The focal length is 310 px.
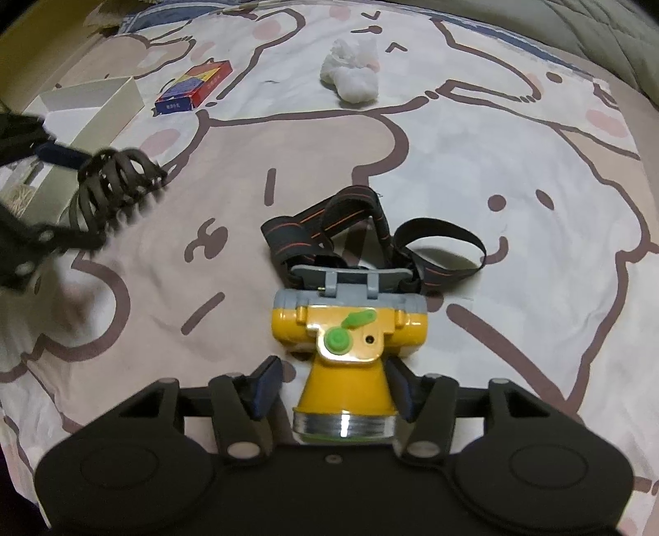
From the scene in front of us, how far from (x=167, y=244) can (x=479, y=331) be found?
0.216 meters

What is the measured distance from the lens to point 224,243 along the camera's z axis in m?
0.195

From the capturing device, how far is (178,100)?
257 mm

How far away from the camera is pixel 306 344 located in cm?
12.7

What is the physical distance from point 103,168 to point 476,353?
0.931ft

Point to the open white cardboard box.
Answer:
(93, 109)

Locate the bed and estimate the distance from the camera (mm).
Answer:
[536, 231], 187 mm

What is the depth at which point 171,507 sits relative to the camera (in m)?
0.036

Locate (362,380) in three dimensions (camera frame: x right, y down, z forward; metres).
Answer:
(0.010, 0.036, 0.113)

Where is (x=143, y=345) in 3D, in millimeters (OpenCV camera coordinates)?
(-126, 39, 171)

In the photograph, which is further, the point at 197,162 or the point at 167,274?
the point at 197,162

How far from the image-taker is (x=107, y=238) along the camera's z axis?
0.670 feet

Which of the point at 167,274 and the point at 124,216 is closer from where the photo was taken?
the point at 167,274

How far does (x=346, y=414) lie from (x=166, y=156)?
26.6cm

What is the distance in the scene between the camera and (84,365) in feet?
0.525

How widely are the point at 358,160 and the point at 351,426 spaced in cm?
18.3

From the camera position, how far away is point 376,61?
0.830 feet

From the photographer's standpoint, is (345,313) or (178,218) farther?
(178,218)

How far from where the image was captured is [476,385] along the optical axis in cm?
15.5

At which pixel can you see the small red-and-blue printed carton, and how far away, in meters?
(194, 89), 0.257 meters

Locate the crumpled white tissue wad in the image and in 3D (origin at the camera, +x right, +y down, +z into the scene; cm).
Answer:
(354, 76), at (1.7, -18.7, 22.9)
